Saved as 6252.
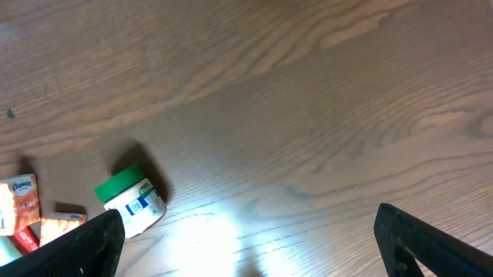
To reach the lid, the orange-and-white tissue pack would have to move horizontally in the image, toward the right.
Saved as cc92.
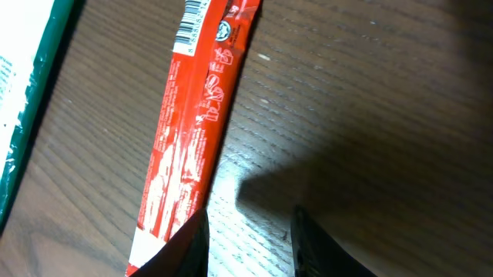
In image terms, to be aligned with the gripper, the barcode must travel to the right.
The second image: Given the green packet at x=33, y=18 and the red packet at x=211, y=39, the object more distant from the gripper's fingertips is the green packet.
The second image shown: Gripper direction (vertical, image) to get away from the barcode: down.
